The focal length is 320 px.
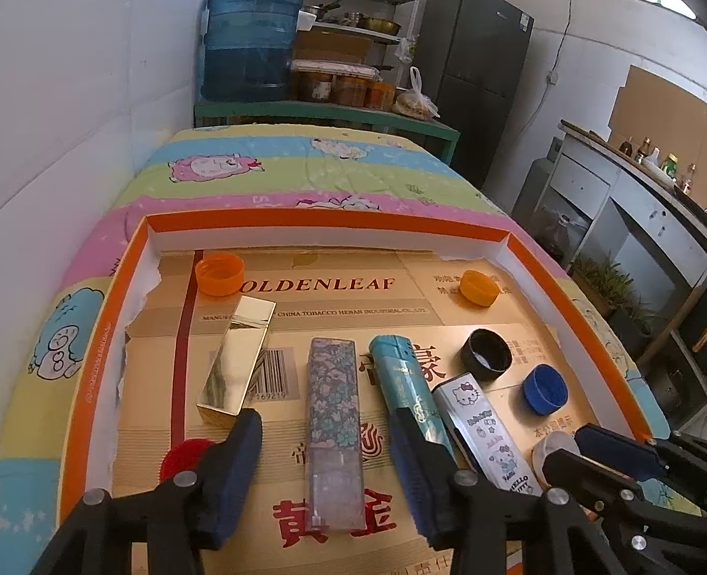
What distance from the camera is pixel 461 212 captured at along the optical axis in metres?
0.375

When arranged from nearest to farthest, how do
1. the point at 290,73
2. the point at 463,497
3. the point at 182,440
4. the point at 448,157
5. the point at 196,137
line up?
1. the point at 463,497
2. the point at 182,440
3. the point at 196,137
4. the point at 290,73
5. the point at 448,157

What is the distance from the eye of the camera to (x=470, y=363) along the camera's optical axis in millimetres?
169

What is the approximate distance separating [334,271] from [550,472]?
7.01 inches

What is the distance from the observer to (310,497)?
9.3 centimetres

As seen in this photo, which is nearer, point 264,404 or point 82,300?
point 264,404

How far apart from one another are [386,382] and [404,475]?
53 mm

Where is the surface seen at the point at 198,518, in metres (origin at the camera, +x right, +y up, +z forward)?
(-0.036, -0.054, 0.055)

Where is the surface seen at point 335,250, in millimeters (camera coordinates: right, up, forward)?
(-13, 27, 237)

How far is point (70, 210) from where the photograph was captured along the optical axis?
18.6cm

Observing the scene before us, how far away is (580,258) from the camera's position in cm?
114.0

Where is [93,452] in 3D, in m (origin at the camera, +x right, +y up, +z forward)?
(-0.100, -0.060, 0.081)

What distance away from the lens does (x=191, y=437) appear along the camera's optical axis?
11.0cm

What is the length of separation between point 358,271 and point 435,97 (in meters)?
1.902

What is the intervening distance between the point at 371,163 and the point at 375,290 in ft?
0.983

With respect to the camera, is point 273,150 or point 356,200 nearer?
point 356,200

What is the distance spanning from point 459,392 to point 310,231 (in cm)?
14.7

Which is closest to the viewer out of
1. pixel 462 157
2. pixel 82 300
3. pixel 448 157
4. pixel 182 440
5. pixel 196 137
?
pixel 182 440

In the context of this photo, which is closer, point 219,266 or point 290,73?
point 219,266

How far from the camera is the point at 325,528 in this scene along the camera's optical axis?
8.7 centimetres

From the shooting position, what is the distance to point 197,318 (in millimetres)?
159

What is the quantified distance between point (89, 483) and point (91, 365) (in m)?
0.050

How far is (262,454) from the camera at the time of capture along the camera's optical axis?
114mm
